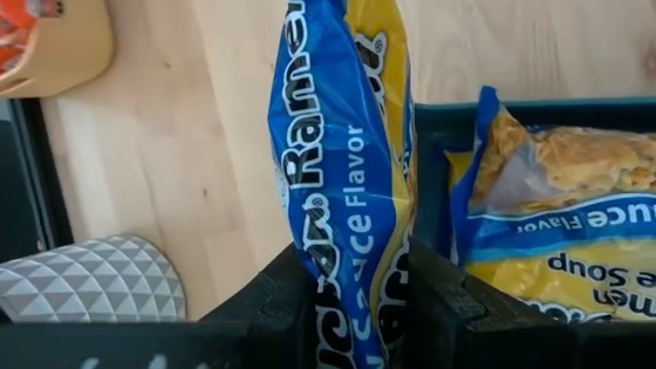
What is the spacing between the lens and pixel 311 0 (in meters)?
0.077

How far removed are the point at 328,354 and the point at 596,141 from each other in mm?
140

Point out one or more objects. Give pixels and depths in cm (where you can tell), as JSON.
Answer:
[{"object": "bin wall", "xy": [432, 186]}, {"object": "soy sauce packet", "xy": [580, 217], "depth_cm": 14.4}]

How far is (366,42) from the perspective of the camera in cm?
8.0

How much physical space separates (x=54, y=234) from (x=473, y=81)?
396 millimetres

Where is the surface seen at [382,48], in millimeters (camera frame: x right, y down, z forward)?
(12, -30, 84)

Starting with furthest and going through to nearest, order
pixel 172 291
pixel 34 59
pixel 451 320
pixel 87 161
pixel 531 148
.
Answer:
1. pixel 87 161
2. pixel 172 291
3. pixel 34 59
4. pixel 531 148
5. pixel 451 320

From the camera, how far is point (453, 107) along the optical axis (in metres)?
0.209

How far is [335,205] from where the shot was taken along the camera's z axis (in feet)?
0.234

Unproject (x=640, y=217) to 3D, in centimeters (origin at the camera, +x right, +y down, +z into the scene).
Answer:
(11.4, 1.2, 13.8)

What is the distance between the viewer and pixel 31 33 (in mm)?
258

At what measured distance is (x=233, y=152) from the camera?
0.300 meters

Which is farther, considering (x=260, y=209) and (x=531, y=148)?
(x=260, y=209)

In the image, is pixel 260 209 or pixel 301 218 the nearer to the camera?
pixel 301 218

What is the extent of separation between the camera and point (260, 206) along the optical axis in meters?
0.297

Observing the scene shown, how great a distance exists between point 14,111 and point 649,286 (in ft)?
1.620

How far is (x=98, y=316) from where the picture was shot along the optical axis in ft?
0.847

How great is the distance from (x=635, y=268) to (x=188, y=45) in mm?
316
